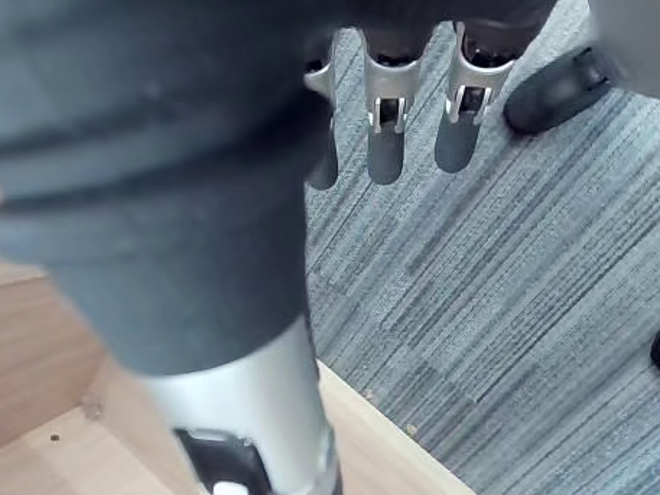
Query: The spot at pixel (x=442, y=175) or the spot at pixel (x=44, y=212), farther from camera? Format: JSON
Result: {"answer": "spot at pixel (x=442, y=175)"}
Query: From the spot at pixel (x=579, y=224), how far is the spot at pixel (x=630, y=192), in cm? No need to be exact. Format: JSON
Result: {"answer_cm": 6}
Query: Find the real distance, not the image one, between the spot at pixel (x=198, y=332) and the spot at pixel (x=256, y=126). (Unit: cm) No need to be exact. Format: JSON
Result: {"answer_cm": 2}
Query: how far is it the spot at pixel (x=44, y=212) to the spot at pixel (x=442, y=175)
(Unit: cm) No need to be exact. Format: JSON
Result: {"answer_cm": 60}
Query: Between the spot at pixel (x=630, y=192) and the spot at pixel (x=256, y=126), which is further from where the shot was taken? Format: JSON
Result: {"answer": "spot at pixel (x=630, y=192)"}
Query: Quick one: depth of the spot at pixel (x=198, y=332), in cm? No need to be exact. Format: JSON
Result: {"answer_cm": 5}
Query: Is the spot at pixel (x=579, y=224) nearer to the point the photo was taken from than the spot at pixel (x=285, y=133)? Format: JSON
Result: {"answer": false}
